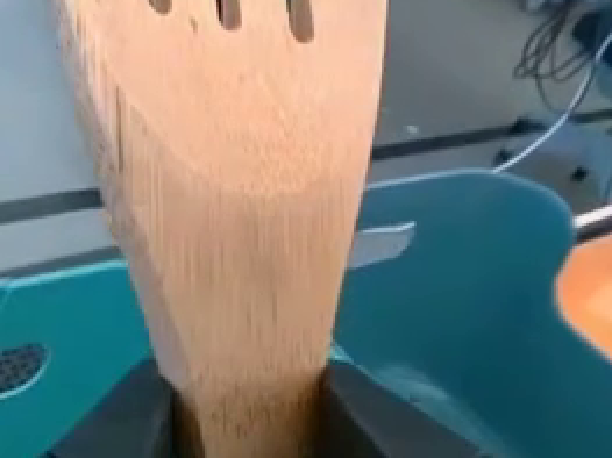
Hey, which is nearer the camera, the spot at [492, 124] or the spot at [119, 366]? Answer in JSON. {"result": "spot at [119, 366]"}
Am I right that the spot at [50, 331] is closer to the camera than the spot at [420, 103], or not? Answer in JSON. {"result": true}
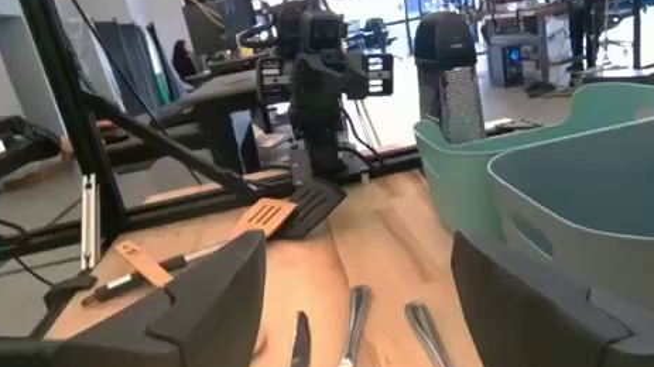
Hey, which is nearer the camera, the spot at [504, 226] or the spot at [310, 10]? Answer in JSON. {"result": "spot at [504, 226]"}
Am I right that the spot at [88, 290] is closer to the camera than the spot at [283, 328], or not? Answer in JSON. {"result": false}
